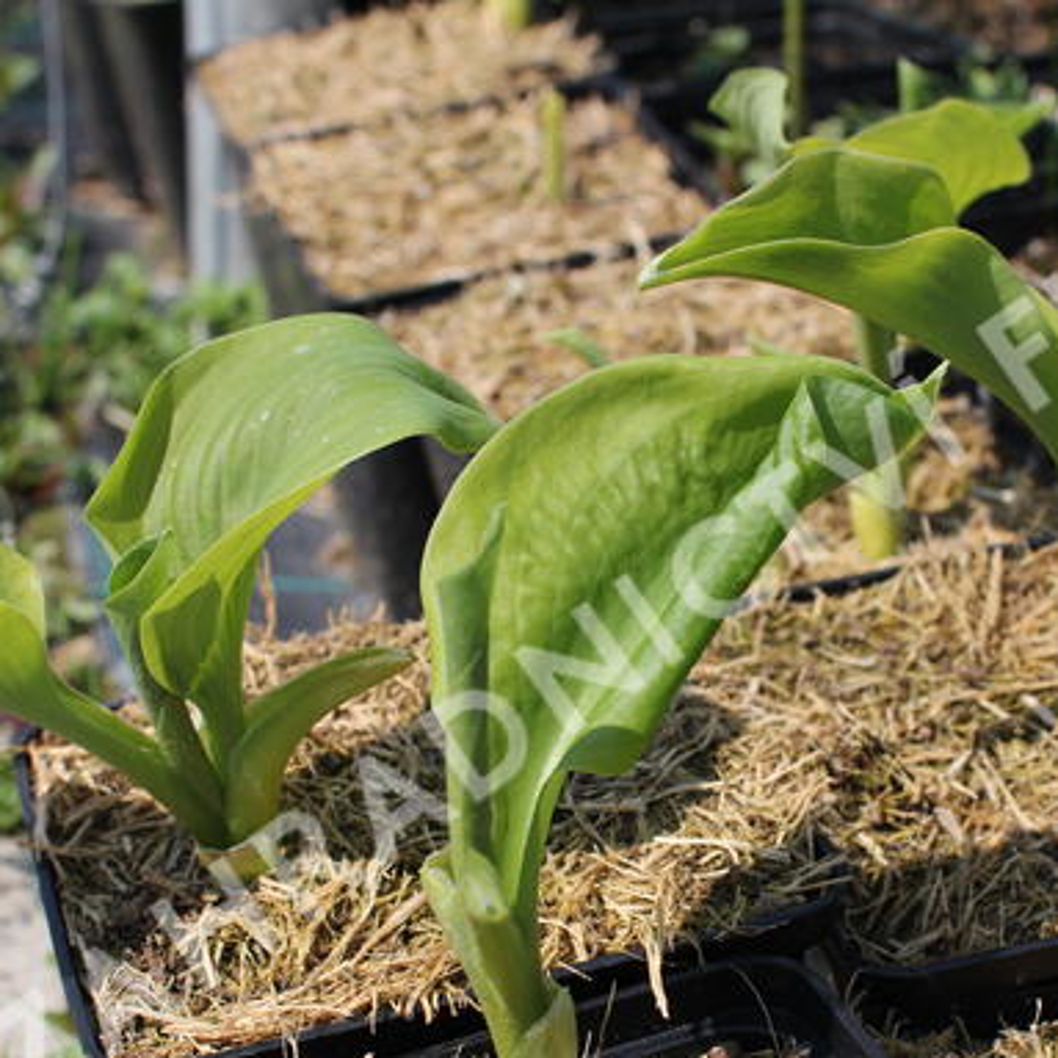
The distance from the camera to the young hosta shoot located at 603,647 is 37.1cm.
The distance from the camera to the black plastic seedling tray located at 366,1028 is 41.8cm.
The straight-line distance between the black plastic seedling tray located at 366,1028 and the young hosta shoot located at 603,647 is 8.2cm.
